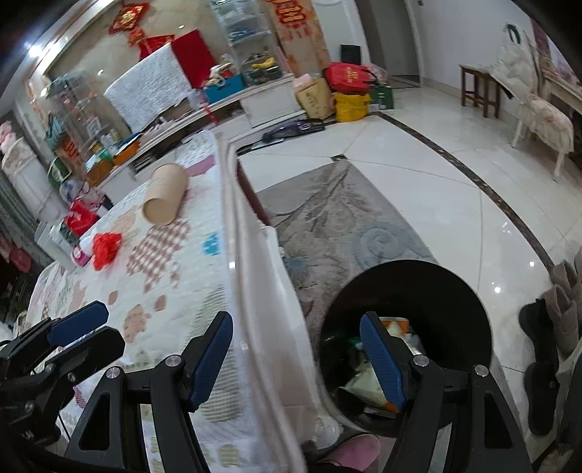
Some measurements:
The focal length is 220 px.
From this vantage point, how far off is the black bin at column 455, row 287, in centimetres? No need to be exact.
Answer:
23 cm
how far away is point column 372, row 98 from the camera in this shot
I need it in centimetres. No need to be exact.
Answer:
146 cm
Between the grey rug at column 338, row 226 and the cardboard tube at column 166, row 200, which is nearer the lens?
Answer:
The cardboard tube
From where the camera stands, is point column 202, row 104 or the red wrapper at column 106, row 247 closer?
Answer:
The red wrapper at column 106, row 247
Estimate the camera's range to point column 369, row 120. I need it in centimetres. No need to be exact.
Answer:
148 cm
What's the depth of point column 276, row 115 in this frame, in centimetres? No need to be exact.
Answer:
151 cm
